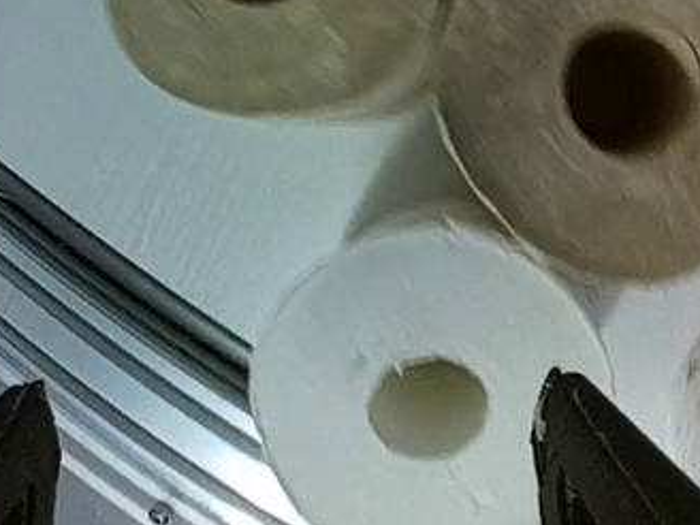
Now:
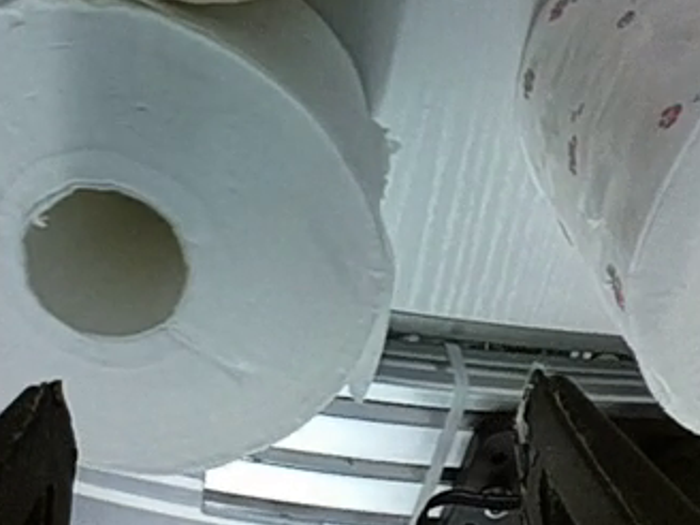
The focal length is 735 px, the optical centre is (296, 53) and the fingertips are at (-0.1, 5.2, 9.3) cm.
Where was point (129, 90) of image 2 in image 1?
[504, 310]
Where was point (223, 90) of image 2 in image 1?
[559, 329]
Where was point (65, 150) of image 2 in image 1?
[443, 332]
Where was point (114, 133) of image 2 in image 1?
[480, 332]
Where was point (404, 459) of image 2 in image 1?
out of view
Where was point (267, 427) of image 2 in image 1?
out of view
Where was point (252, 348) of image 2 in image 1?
[498, 491]
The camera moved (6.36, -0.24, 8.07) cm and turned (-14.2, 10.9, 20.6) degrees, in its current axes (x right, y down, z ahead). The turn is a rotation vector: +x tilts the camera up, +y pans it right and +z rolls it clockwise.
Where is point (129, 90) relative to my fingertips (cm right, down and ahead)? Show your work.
Same point in image 1: (504, 310)
Lens distortion: too large to triangulate
Depth ≈ 13.1 cm
Right of the camera = (x - centre x) × depth / focal length = (129 - 296) × 13.1 / 735 = -3.0 cm
Down from the camera = (y - centre y) × depth / focal length = (90 - 53) × 13.1 / 735 = 0.7 cm
Offset = (right, down, depth) - fingertips = (-3.0, 0.7, 13.1) - (-0.1, 5.2, 9.3) = (-2.9, -4.5, 3.8) cm
Would closing now pinch that exact spot? no
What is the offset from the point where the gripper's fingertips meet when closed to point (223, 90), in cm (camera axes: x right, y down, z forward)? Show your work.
Same point in image 1: (559, 329)
Lens distortion: too large to triangulate
Depth ≈ 12.9 cm
Right of the camera = (x - centre x) × depth / focal length = (223 - 296) × 12.9 / 735 = -1.3 cm
Down from the camera = (y - centre y) × depth / focal length = (90 - 53) × 12.9 / 735 = 0.6 cm
Offset = (right, down, depth) - fingertips = (-1.3, 0.6, 12.9) - (-0.1, 5.2, 9.3) = (-1.2, -4.6, 3.6) cm
Would closing now pinch that exact spot? no
